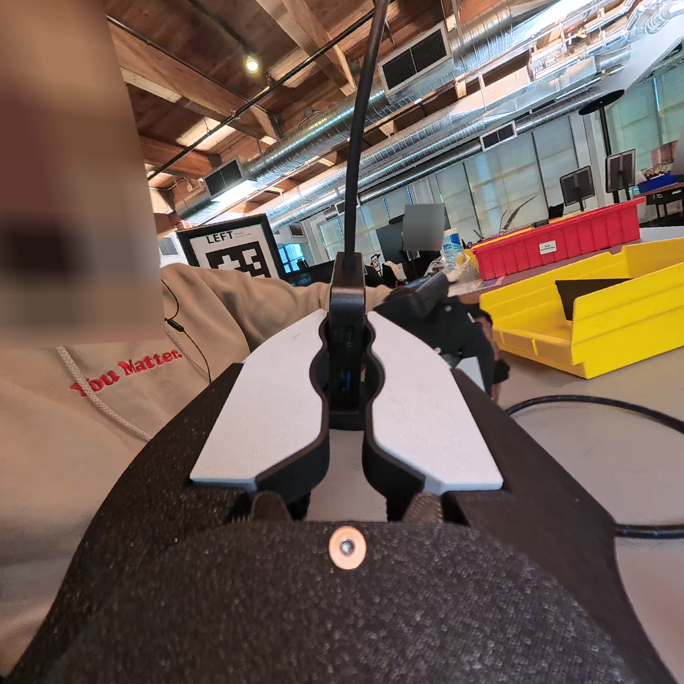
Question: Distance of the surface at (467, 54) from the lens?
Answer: Close to 290.1 centimetres.

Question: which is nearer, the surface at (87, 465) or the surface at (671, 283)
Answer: I'd say the surface at (87, 465).

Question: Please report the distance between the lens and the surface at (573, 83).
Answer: I'd say 455.7 centimetres.

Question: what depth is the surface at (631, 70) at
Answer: The camera is 429.6 centimetres from the surface at (631, 70).

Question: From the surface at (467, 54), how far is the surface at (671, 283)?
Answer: 387.2 centimetres

